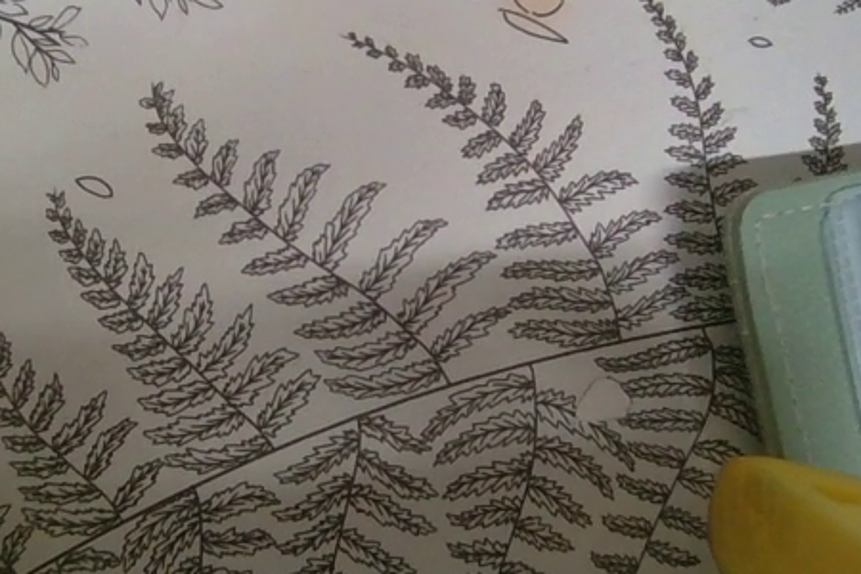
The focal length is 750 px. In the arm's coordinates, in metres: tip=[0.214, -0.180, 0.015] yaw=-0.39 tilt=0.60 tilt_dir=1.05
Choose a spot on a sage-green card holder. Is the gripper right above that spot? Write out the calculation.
Sage-green card holder: pixel (835, 255)
Where the gripper would land: (345, 488)
Offset right in the image: about 0.069 m
Offset up in the image: about 0.029 m
Image right, in the arm's axes = (cos(yaw), sin(yaw)) = (cos(-0.39), sin(-0.39)) = (0.925, -0.380)
Image up, in the arm's axes = (-sin(yaw), cos(yaw)) = (0.380, 0.925)
Move = offset right * image right + offset up * image up = 0.069 * (0.925, -0.380) + 0.029 * (0.380, 0.925) = (0.075, 0.001) m
New position = tip + move = (0.214, -0.180) + (0.075, 0.001) = (0.289, -0.179) m
Length of the move = sqrt(0.075^2 + 0.001^2) = 0.075 m
Lined up (within 0.02 m)? 0.075 >= 0.02, so no
